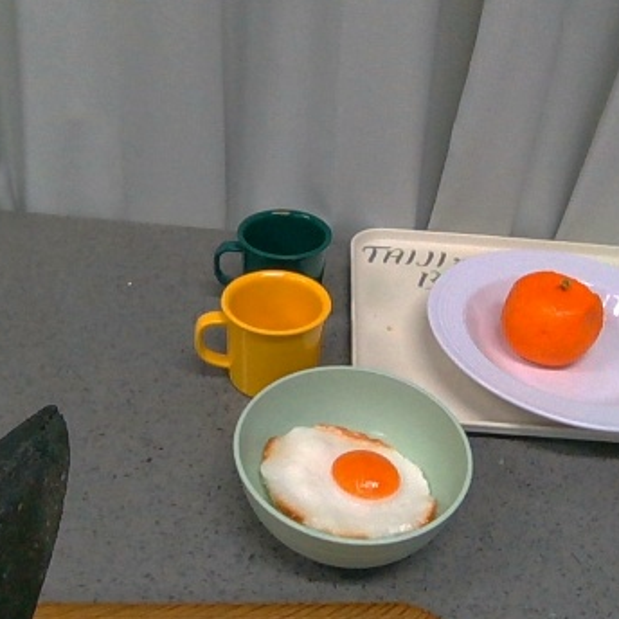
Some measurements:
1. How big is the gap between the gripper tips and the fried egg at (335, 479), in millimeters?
around 337 millimeters
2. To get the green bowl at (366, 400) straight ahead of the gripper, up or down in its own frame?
down
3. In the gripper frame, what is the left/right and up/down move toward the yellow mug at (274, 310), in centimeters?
2.6 centimeters left, then 20.9 centimeters down
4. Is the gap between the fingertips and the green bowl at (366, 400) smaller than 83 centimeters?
yes
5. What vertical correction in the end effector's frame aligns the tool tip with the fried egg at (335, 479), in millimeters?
238 millimeters down
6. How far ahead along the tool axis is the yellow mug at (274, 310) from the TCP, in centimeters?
around 38.7 centimeters
